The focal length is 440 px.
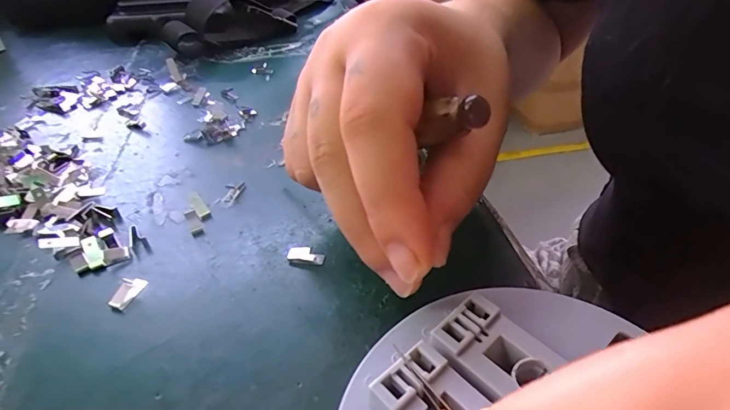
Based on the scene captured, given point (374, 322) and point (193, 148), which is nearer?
point (374, 322)

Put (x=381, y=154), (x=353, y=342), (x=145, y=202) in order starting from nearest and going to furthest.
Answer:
1. (x=381, y=154)
2. (x=353, y=342)
3. (x=145, y=202)

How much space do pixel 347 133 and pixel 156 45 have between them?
33.9 centimetres

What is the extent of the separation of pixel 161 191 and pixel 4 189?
0.243ft

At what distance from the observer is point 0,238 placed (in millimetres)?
196

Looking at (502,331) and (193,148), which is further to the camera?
(193,148)

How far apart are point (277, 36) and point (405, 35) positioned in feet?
0.92

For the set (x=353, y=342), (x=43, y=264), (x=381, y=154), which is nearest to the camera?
(x=381, y=154)

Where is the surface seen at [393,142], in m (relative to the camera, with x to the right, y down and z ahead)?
(0.007, -0.016, 0.114)

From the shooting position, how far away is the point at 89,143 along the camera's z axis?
0.26 meters

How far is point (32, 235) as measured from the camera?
7.73 inches

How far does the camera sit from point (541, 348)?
120 millimetres

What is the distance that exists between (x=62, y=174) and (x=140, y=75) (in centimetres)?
13.3

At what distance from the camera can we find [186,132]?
263 millimetres

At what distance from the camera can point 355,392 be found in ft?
0.40

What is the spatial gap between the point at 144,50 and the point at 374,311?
333 millimetres

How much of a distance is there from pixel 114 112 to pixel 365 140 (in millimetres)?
241

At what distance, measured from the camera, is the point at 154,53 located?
0.37 meters

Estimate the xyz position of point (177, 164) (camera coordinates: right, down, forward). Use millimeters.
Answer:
(-102, -22, 237)

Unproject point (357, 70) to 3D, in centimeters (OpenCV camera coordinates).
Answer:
(-0.2, -3.7, 12.1)

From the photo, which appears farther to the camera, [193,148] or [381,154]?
[193,148]

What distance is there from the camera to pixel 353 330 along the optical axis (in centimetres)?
15.3

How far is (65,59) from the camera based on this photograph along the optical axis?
367mm
